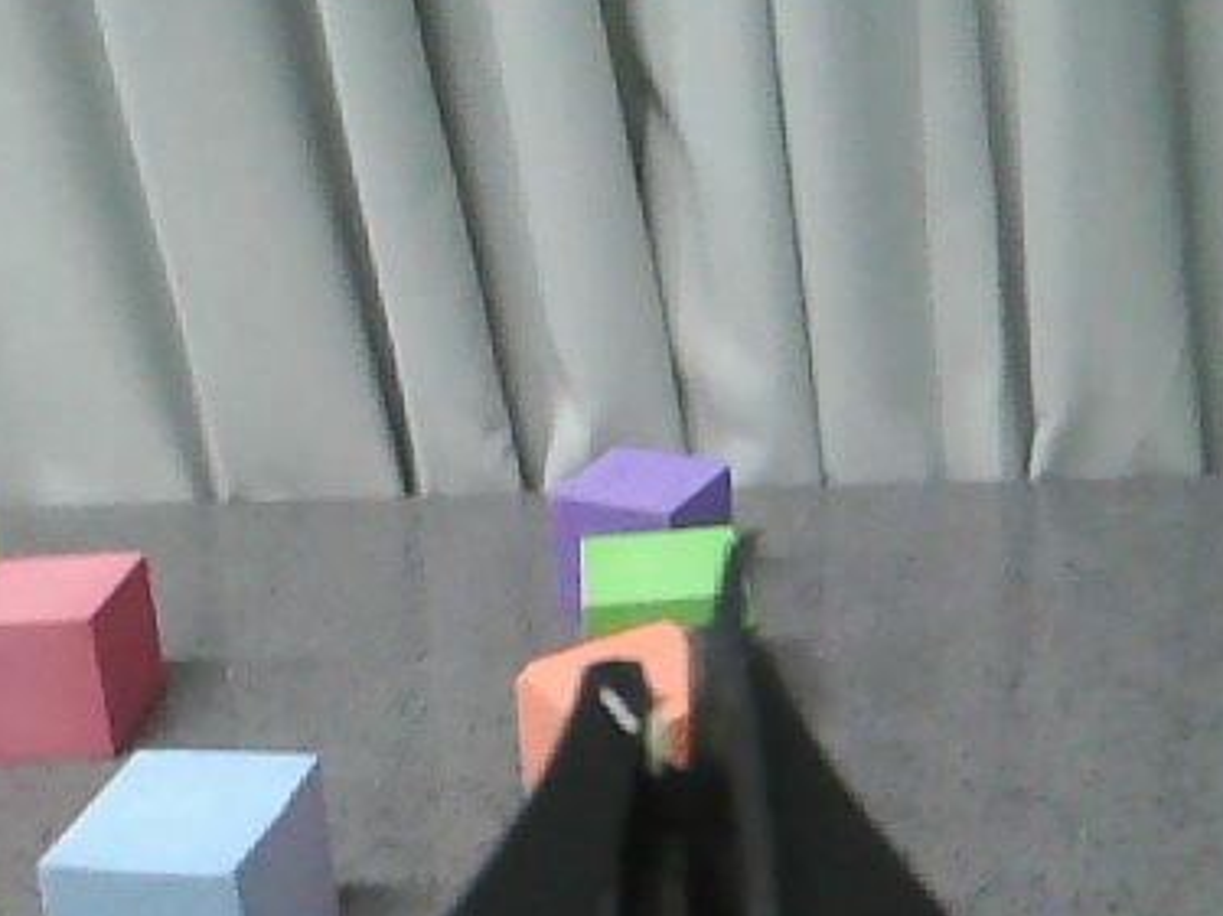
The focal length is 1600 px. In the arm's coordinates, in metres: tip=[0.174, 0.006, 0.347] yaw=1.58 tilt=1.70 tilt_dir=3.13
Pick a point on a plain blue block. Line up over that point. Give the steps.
Plain blue block: pixel (187, 888)
Spot straight below the gripper: below the picture
Error right in the picture ≈ -0.151 m
Error up in the picture ≈ 0.288 m
Picture right, in the arm's axes = (cos(yaw), sin(yaw)) = (cos(1.58), sin(1.58)) = (-0.009, 1.000)
Picture up, in the arm's axes = (-sin(yaw), cos(yaw)) = (-1.000, -0.009)
Move = error right × picture right + error up × picture up = -0.151 × (-0.009, 1.000) + 0.288 × (-1.000, -0.009) = (-0.287, -0.154) m
Goal = tip + move = (0.174, 0.006) + (-0.287, -0.154) = (-0.113, -0.148) m
Length of the move = √((-0.287)² + (-0.154)²) = 0.326 m
Lined up to begin with (within 0.02 m)? 0.326 ≥ 0.02, so no
